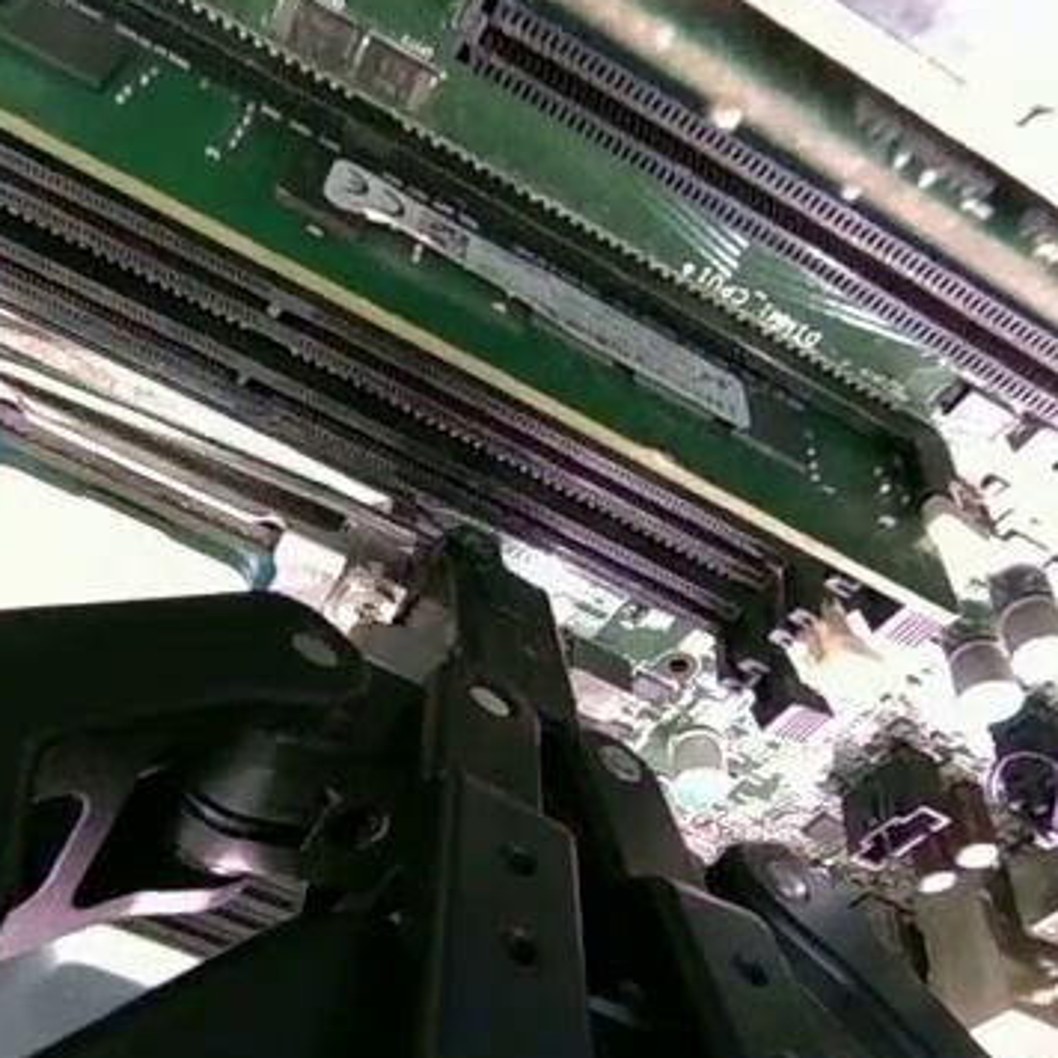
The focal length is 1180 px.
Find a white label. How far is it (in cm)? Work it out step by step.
Position in the image: (604, 328)
Edge pixels: (327, 177), (746, 407)
Apparent size = √((746 − 327)² + (407 − 177)²) = 478 px
True size ≈ 4.8 cm
Depth = focal length × true size / apparent size = 1180 × 4.8 / 478 = 11.8 cm
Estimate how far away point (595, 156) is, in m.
0.122
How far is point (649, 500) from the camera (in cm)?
14.7
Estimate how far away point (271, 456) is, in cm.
15.3
